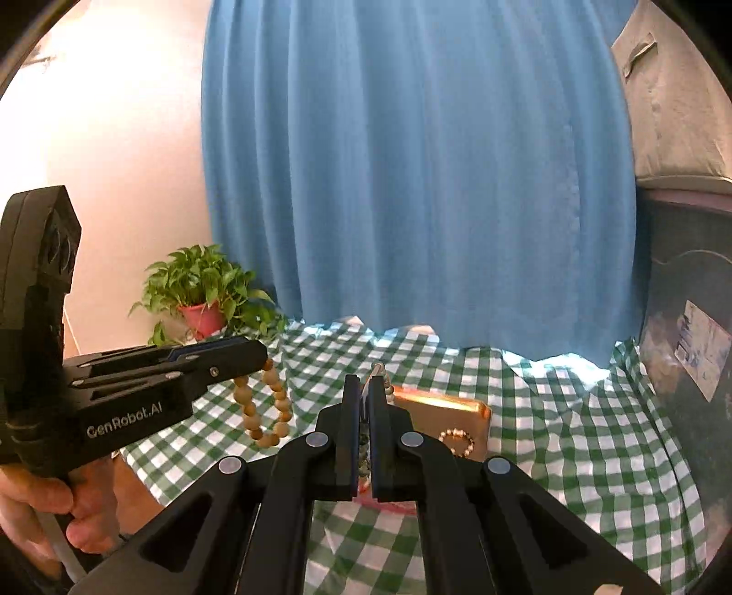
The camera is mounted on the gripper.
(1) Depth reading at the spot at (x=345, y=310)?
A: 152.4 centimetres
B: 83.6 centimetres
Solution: B
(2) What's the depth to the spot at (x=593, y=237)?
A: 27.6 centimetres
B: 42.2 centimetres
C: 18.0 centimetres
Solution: B
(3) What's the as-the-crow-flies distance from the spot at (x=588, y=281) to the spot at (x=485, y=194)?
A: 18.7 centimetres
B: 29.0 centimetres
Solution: B
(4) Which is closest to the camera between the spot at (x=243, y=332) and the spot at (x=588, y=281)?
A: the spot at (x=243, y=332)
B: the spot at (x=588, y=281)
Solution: B
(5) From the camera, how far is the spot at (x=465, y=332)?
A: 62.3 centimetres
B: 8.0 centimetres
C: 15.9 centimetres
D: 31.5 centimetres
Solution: A
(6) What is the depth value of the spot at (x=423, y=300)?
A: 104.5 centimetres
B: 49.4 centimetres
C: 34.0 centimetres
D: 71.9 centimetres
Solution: D
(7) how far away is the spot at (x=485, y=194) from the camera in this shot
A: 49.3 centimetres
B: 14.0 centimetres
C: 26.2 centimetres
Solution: A
